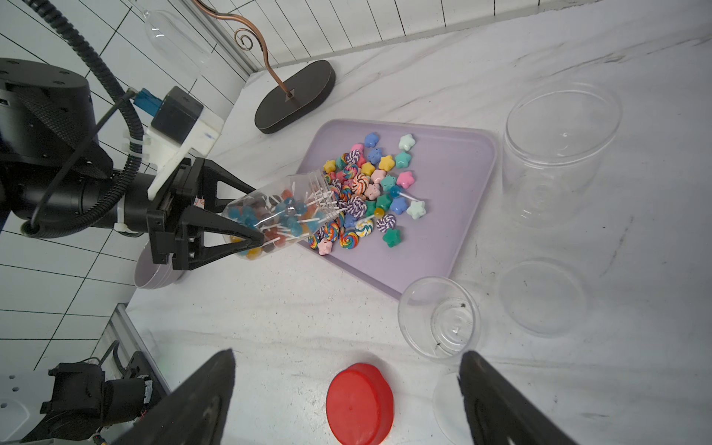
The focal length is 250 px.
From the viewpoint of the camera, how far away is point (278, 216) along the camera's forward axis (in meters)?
0.280

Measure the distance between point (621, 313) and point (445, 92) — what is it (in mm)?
317

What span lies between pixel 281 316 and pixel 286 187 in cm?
19.7

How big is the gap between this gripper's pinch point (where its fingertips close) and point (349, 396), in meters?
0.207

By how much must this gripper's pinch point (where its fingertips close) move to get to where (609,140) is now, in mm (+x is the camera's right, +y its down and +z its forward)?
(168, -99, 64)

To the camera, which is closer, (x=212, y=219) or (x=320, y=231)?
(x=212, y=219)

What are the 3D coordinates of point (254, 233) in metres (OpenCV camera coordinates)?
(-0.099, 0.011, 0.270)

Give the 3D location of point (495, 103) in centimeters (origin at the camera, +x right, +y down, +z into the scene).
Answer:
(19.9, -14.7, 33.1)

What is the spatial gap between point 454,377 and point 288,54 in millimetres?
734

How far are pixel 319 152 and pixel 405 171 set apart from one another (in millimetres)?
180

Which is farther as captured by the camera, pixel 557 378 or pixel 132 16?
pixel 132 16

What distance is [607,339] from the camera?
0.676ft

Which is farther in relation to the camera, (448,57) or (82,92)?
(448,57)

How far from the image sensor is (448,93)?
374mm

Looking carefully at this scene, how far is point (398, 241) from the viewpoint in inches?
12.41

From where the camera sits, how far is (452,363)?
0.830 feet

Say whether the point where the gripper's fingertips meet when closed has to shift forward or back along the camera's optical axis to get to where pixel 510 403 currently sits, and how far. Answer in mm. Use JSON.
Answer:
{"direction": "back", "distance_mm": 25}

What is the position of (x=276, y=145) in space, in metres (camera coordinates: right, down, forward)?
(-0.153, -0.159, 0.551)

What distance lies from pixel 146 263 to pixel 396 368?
0.567 m

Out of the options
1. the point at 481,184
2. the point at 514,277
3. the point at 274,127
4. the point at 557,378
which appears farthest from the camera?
the point at 274,127

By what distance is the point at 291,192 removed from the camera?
0.282 metres

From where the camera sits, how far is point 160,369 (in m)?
0.476

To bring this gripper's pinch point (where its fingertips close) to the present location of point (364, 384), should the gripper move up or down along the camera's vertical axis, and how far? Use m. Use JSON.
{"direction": "down", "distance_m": 0.108}

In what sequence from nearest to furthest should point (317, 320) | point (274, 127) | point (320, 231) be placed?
point (317, 320), point (320, 231), point (274, 127)

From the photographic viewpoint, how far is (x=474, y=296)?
0.866ft

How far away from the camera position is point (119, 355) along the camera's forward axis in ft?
1.840

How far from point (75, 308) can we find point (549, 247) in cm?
92.0
